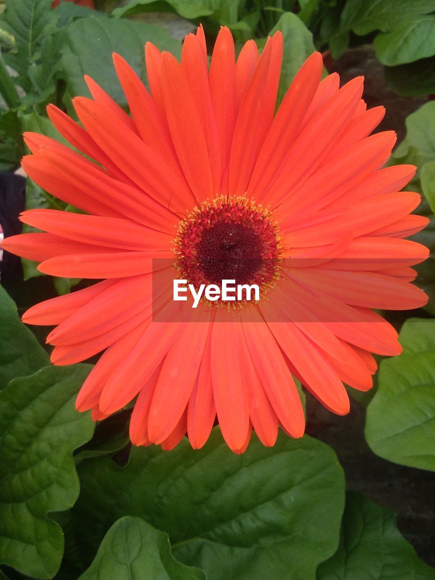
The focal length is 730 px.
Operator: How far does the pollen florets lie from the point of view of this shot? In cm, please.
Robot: 20.0
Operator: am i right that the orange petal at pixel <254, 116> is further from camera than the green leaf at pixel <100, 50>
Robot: no
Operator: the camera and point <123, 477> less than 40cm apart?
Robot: yes
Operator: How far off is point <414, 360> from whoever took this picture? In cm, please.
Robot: 18.6
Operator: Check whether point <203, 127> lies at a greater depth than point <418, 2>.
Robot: no
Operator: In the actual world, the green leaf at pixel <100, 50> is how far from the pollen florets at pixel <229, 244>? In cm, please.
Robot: 6.8
